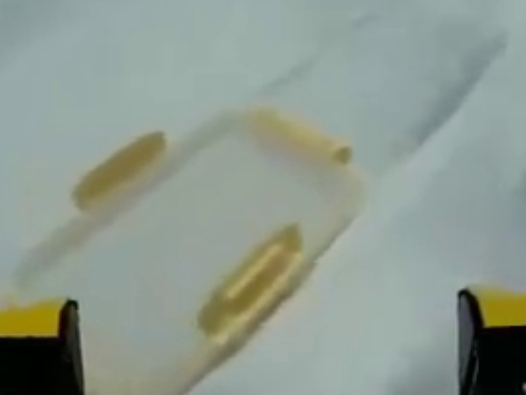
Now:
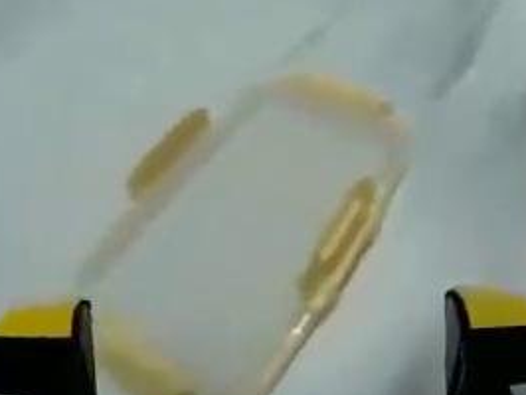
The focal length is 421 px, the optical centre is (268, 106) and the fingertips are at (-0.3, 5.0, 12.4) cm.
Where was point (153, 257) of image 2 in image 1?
[88, 265]
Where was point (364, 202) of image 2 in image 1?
[287, 248]
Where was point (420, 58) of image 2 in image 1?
[397, 105]
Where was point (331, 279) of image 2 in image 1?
[239, 318]
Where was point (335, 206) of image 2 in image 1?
[253, 247]
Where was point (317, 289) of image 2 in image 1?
[221, 326]
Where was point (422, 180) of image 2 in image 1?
[364, 232]
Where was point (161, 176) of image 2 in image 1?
[110, 191]
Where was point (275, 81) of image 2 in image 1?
[245, 113]
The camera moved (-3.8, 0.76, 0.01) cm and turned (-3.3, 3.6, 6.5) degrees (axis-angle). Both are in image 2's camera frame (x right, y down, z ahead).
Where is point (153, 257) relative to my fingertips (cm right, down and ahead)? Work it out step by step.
Same point in image 1: (88, 265)
Lens distortion: too large to triangulate
Depth: about 19.4 cm
Right of the camera: about -5.7 cm
Down from the camera: about 7.5 cm
Offset = (right, down, depth) - fingertips = (-5.7, 7.5, 19.4) - (-0.3, 5.0, 12.4) = (-5.4, 2.5, 7.0) cm
Would closing now pinch that exact spot? no
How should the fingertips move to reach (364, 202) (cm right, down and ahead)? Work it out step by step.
Same point in image 1: (287, 248)
Lens distortion: small
Without the rotation = (287, 248) rotated by (3.3, -3.6, -6.5) degrees = (275, 220)
Disparity in x = 275 - 364 = -89 px
Pixels from centre = 275 - 268 = 7 px
Depth = (focal length * move right - pixels from centre * move ahead) / disparity = (421 * (-3.8) - 7 * 0.01) / (-89) = (-1599.8 - 0.07) / (-89) = -1599.87 / (-89) = 18.0 cm
Right of the camera: about 4.3 cm
Down from the camera: about 4.3 cm
Offset = (right, down, depth) - fingertips = (4.3, 4.3, 18.0) - (-0.3, 5.0, 12.4) = (4.6, -0.7, 5.6) cm
Would closing now pinch that exact spot? no
